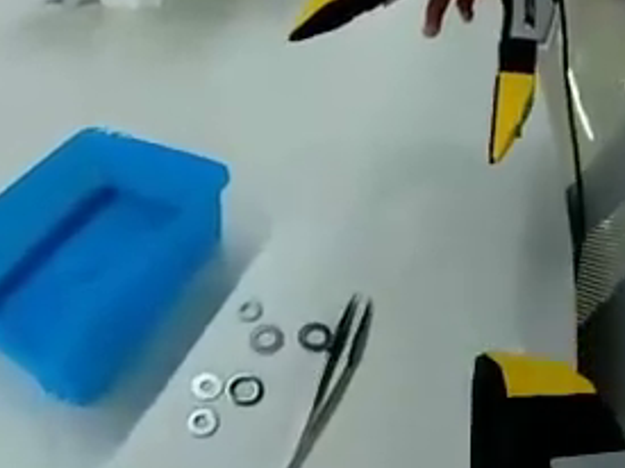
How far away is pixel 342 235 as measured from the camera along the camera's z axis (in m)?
0.330

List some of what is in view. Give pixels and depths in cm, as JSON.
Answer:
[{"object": "tweezers", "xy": [323, 389], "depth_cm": 24.6}, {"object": "container", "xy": [73, 257], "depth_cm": 28.9}, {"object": "washers", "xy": [244, 382], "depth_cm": 24.5}]

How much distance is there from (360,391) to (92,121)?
13.48 inches

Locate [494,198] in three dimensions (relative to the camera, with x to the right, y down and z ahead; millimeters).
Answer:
(146, -23, 366)

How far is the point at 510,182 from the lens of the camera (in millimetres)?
381

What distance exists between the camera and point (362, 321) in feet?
0.915

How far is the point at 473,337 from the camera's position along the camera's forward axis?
273 millimetres

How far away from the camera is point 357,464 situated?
0.709ft

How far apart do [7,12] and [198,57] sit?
456 mm

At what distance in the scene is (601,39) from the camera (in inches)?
107.36

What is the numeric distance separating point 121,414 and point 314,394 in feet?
0.324

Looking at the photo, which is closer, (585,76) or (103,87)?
(103,87)

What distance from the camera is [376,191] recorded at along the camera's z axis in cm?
36.6

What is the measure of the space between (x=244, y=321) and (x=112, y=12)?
595 mm

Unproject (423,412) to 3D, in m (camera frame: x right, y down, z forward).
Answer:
(0.061, 0.095, 0.238)

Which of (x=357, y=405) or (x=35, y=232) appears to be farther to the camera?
(x=35, y=232)

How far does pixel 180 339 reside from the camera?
0.259 metres

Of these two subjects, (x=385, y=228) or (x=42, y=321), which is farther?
(x=385, y=228)
